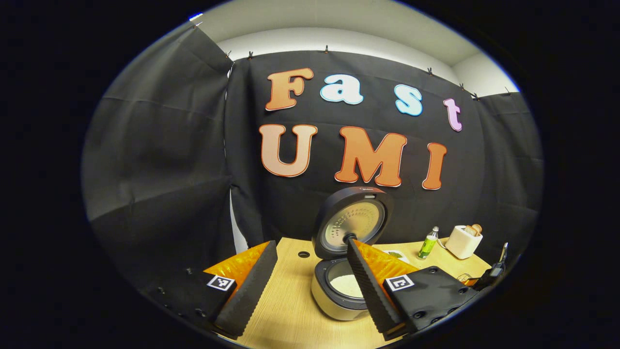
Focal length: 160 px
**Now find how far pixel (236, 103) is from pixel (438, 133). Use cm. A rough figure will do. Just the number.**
129

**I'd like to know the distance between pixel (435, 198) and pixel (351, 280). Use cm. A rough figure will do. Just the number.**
77

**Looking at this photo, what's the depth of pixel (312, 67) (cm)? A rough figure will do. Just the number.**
71

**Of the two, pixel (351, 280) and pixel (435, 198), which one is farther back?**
pixel (435, 198)

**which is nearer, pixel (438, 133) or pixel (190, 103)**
pixel (190, 103)

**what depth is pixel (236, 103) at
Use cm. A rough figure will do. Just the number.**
81

